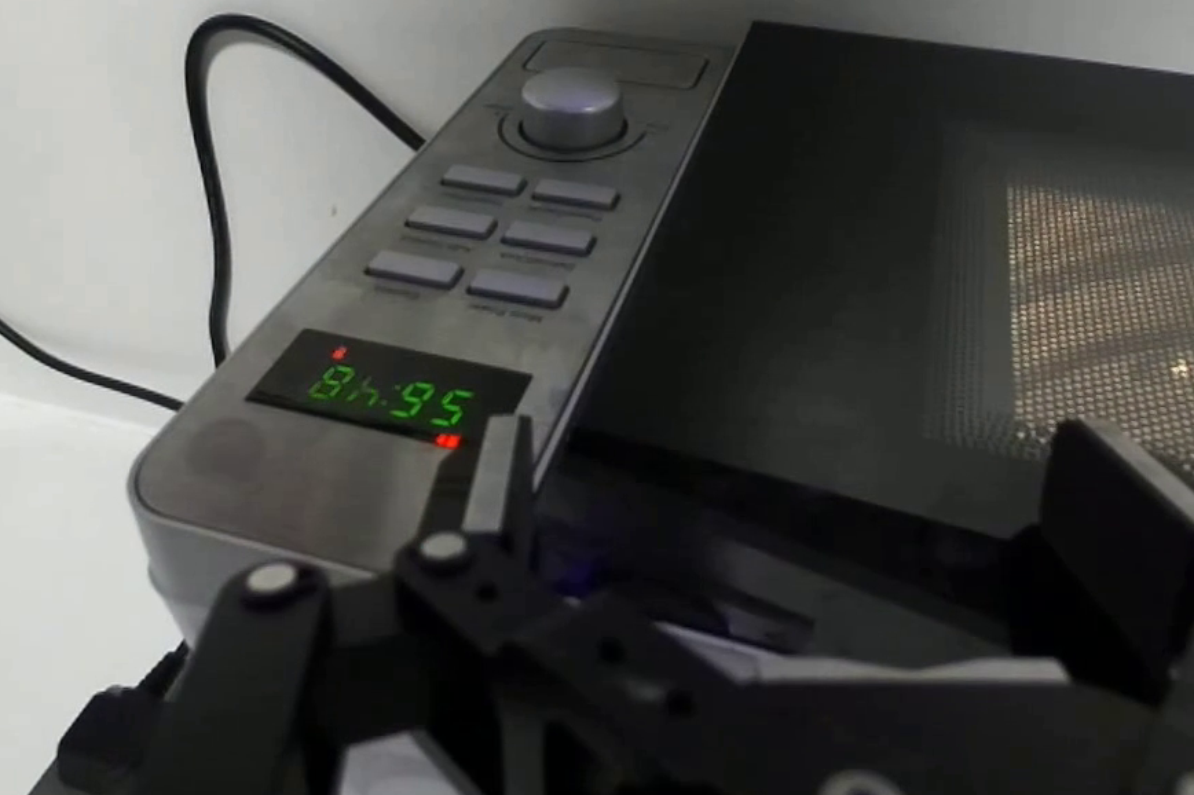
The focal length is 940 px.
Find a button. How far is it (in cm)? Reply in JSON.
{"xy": [531, 289], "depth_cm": 22.2}
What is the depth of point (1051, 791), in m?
0.075
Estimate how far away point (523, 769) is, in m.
0.097
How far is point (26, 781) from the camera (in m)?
0.477
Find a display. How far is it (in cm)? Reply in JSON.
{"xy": [427, 396], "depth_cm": 19.7}
